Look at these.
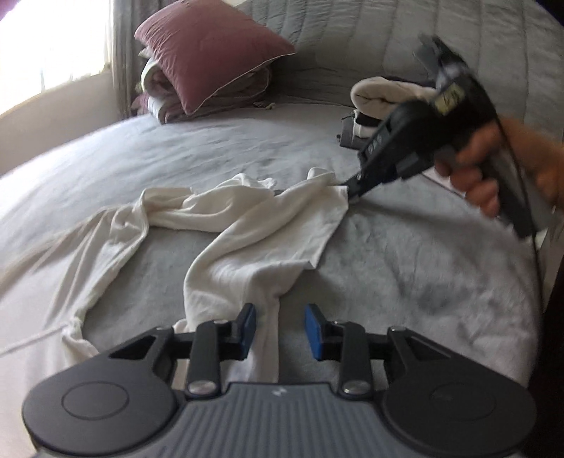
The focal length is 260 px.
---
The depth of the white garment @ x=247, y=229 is 21.7 cm.
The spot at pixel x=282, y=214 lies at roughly 23.7 cm from the camera.
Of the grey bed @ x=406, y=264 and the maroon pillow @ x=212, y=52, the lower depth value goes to the grey bed.
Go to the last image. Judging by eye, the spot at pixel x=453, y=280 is 17.6 cm from the camera.
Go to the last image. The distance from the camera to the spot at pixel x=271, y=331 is 14.7 cm.
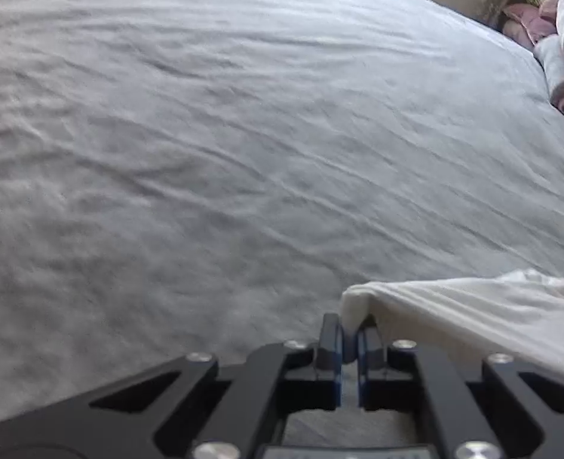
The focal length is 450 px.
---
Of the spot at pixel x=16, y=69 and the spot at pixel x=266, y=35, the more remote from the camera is the spot at pixel x=266, y=35.
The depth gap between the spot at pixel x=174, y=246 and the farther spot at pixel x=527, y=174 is 24.1 cm.
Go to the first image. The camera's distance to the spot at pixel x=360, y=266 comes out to 19.5 cm.
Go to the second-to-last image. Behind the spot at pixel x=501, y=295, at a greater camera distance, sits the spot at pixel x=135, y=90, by 150.2 cm.
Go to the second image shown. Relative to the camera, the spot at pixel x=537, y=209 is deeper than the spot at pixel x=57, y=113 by 12.4 cm.
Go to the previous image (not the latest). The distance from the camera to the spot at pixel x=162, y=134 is 65.6 cm.
